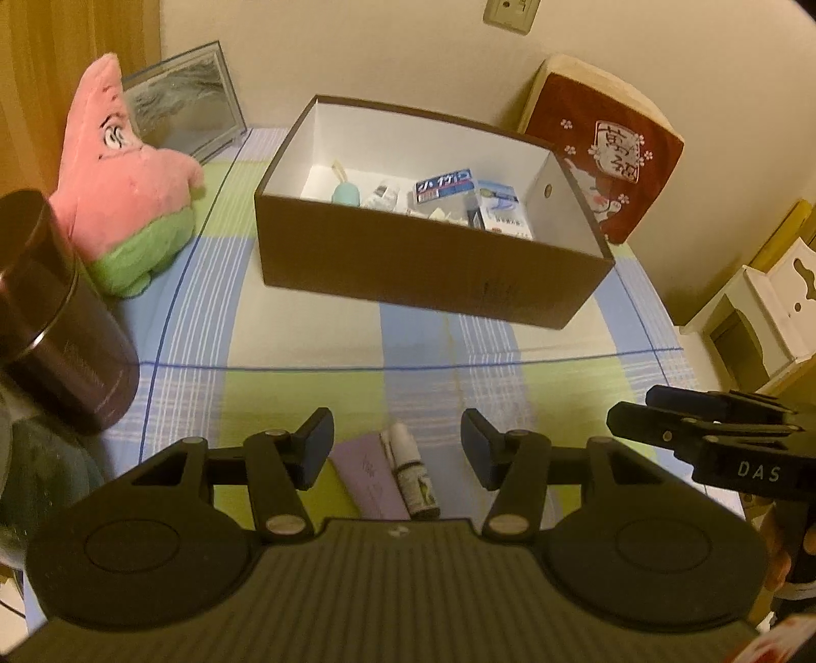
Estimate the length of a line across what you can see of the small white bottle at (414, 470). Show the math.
True size ≈ 2.4 cm
Opposite edges: (395, 477), (425, 467)
Size in pixels = sqrt((425 - 395)^2 + (477 - 467)^2) = 32 px
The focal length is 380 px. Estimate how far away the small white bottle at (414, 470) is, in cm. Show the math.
Depth = focal length * true size / size in pixels = 380 * 2.4 / 32 = 28.5 cm
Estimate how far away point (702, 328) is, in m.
0.965
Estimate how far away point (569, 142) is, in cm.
46.2
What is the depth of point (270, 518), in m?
0.061
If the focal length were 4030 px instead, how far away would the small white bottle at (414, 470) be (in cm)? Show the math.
Depth = focal length * true size / size in pixels = 4030 * 2.4 / 32 = 302.2 cm
